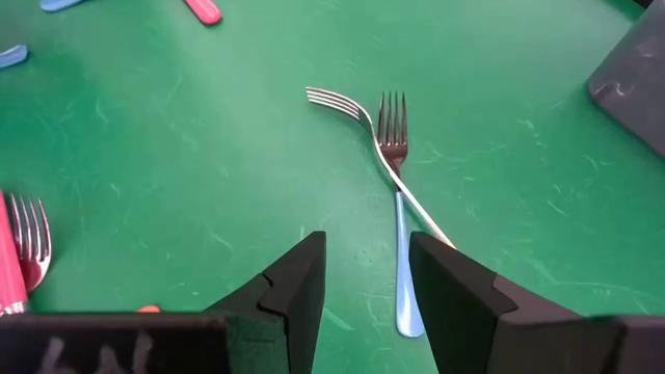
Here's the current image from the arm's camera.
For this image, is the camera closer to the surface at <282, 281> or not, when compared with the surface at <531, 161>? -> yes
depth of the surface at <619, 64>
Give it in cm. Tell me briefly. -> Relative to the camera, the surface at <619, 64> sits at a depth of 24.6 cm.
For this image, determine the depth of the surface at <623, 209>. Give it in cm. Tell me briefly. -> The surface at <623, 209> is at a depth of 24.0 cm.
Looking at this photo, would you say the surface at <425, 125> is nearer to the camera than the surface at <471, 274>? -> no
